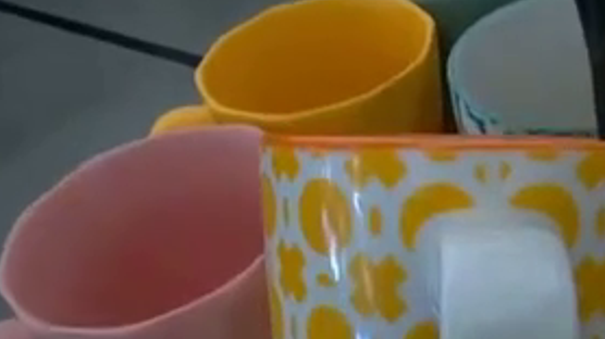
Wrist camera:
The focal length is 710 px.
If I'm looking through this camera, how far away is point (510, 38)?
A. 64 mm
B. 120 mm
C. 226 mm
C. 226 mm
Please determine whether point (334, 161) is closer to the camera than the yellow-patterned mug at (466, 300).
A. Yes
B. No
B. No
From the viewpoint of this shot, is point (477, 333) under 40 mm away?
A. Yes
B. No
B. No
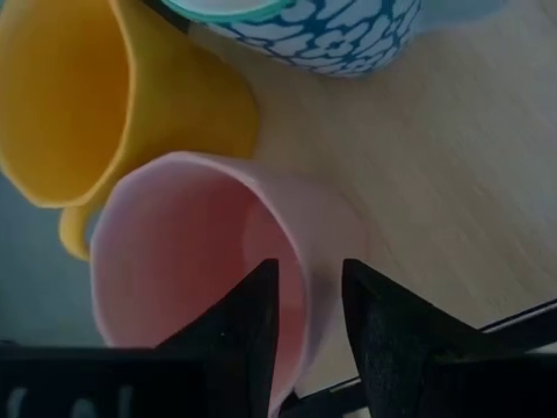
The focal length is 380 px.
If I'm looking through this camera, how far away is point (457, 16)?
A. 40 mm
B. 161 mm
C. 80 mm
D. 20 mm
B. 161 mm
Please determine whether point (248, 280) is closer to the camera than point (410, 45).
A. Yes
B. No
A. Yes
From the viewpoint of this shot, is point (49, 269) under 1000 mm away?
A. No
B. Yes
A. No
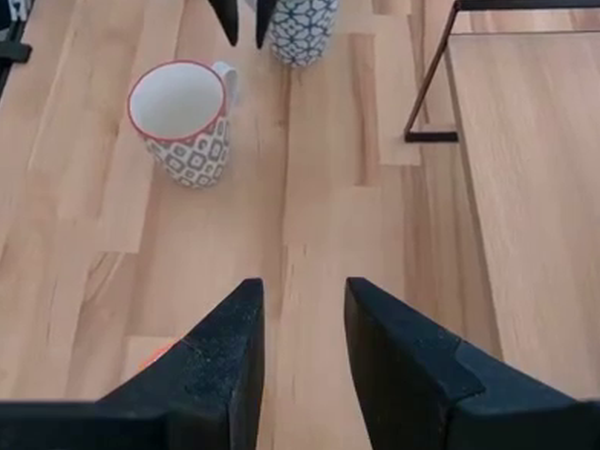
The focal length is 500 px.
If I'm looking through this camera, how far away is the blue-patterned mug at (303, 26)?
A. 1056 mm
B. 231 mm
C. 494 mm
D. 108 mm
C. 494 mm
From the viewpoint of this shot, is point (349, 391) under 200 mm away?
A. Yes
B. No
B. No
